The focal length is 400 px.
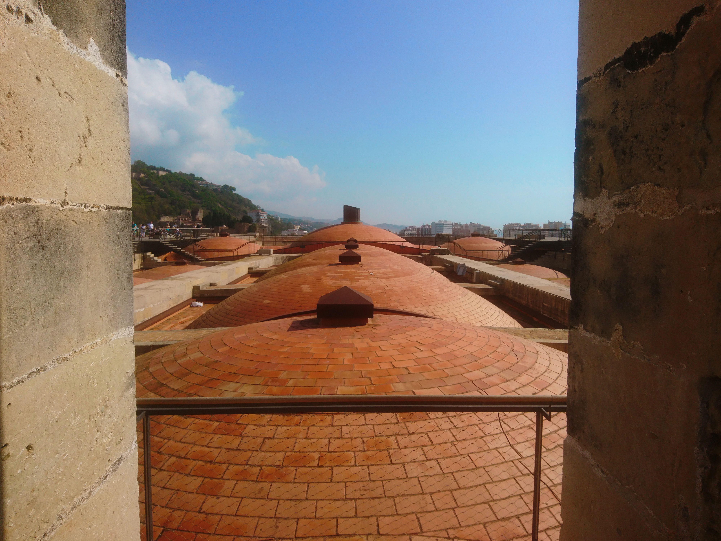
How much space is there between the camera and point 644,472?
1.32 meters

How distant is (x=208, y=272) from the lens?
56.1ft

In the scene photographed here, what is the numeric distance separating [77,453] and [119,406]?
24 cm

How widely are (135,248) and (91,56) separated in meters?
28.9

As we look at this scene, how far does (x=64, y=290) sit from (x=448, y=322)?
5488 millimetres

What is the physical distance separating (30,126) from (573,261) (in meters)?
2.02

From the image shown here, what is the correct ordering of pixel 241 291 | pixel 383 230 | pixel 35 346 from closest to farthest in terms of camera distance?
pixel 35 346
pixel 241 291
pixel 383 230

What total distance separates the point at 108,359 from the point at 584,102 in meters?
2.18

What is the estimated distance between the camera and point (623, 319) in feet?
4.64

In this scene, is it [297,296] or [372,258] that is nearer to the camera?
[297,296]

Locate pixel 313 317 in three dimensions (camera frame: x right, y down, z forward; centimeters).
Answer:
(-73, 74, 628)

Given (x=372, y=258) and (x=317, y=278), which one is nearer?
(x=317, y=278)

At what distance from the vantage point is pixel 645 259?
1.32 meters

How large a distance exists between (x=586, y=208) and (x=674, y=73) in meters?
0.54

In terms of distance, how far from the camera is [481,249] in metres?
31.9

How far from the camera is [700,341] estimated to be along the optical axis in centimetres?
112

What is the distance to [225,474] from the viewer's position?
3.30 meters

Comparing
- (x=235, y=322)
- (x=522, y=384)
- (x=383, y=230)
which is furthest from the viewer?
(x=383, y=230)

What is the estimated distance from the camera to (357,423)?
12.4 ft

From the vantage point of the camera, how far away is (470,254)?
31.5 m

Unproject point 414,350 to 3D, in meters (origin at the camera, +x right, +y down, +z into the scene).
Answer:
(0.65, 0.97, 4.79)

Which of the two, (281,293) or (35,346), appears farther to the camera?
(281,293)

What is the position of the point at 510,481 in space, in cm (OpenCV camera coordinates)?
(125, 176, 332)
